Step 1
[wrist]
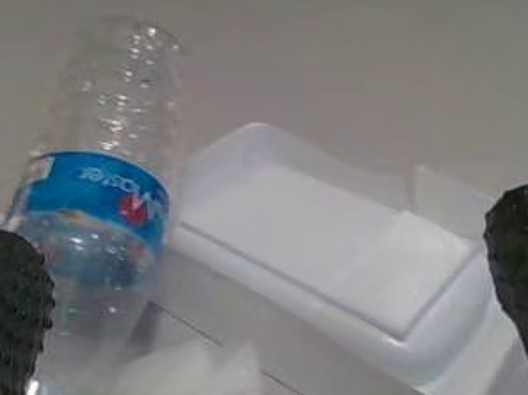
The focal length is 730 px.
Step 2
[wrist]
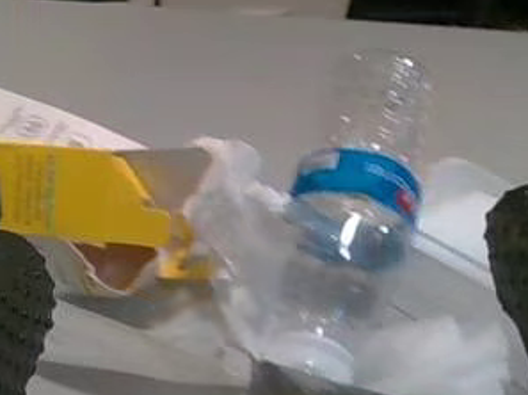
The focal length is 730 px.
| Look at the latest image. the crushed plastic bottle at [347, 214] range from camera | 283 millimetres |
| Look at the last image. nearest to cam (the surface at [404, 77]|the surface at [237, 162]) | the surface at [237, 162] |
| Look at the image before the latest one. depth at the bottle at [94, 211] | 225 millimetres |
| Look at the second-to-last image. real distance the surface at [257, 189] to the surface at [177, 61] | 59 millimetres |
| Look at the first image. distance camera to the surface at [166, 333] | 262 millimetres |
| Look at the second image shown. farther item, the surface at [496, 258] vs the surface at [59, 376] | the surface at [59, 376] |
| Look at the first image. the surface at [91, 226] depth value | 225 millimetres |
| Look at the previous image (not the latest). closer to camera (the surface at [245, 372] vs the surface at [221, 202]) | the surface at [245, 372] |
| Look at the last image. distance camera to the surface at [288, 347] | 254 millimetres |
